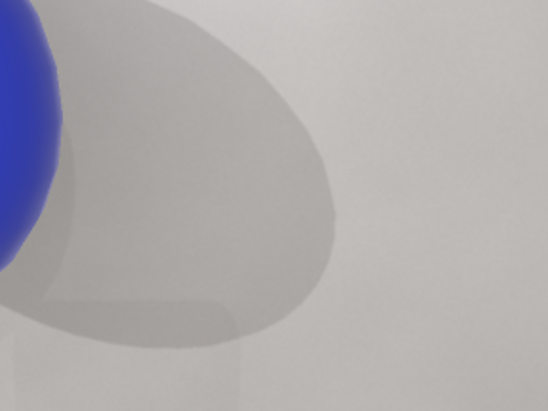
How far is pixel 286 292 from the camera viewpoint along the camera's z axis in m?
0.129

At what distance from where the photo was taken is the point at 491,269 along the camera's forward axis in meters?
0.134

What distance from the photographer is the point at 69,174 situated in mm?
117

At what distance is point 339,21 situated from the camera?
4.68 inches

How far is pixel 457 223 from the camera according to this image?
0.131m

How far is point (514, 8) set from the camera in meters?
0.123
